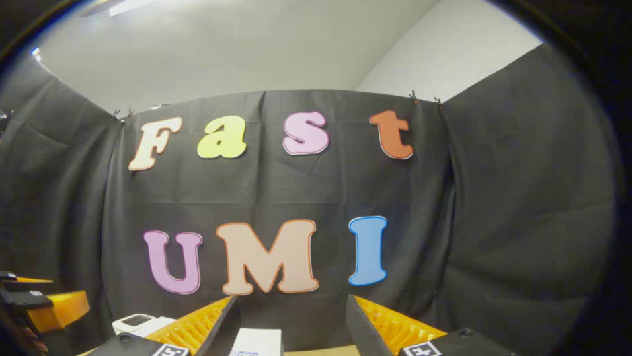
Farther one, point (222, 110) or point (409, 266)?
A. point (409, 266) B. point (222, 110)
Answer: B
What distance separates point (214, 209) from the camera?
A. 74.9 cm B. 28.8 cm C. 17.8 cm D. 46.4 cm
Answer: A
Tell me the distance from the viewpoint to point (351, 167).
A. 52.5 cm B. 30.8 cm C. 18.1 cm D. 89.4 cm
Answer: D
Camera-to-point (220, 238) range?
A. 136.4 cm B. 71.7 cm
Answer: B
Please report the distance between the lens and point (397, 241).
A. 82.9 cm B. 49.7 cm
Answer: A
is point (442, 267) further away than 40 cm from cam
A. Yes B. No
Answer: A
